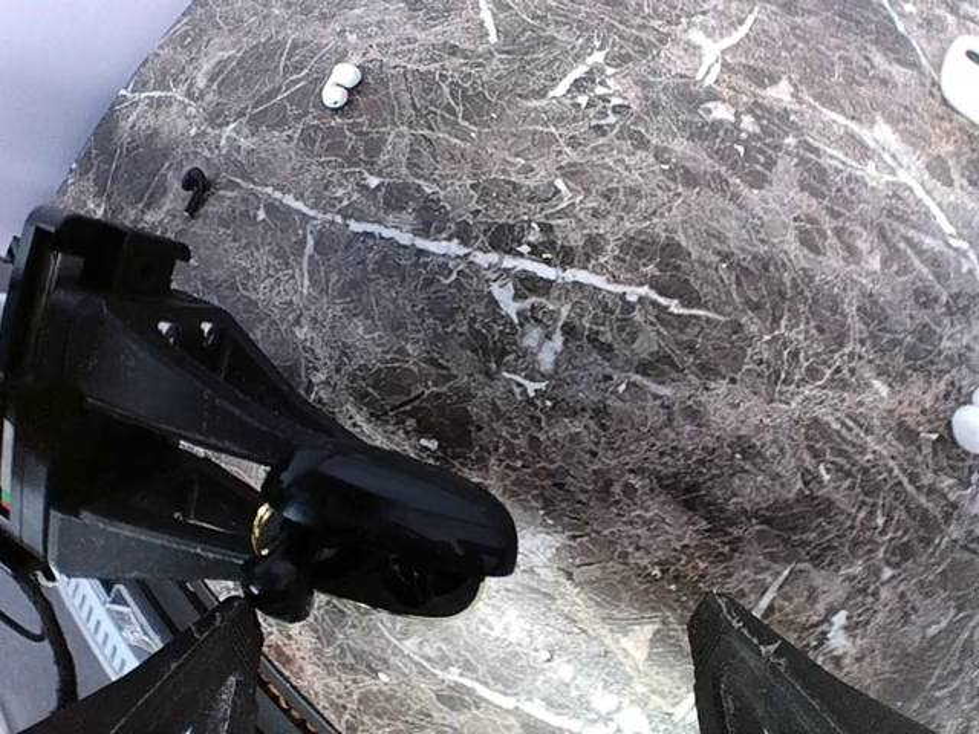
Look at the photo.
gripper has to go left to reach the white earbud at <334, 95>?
Yes
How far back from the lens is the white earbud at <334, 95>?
Its depth is about 260mm.
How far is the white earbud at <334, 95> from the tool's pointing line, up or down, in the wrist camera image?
Just 113mm up.
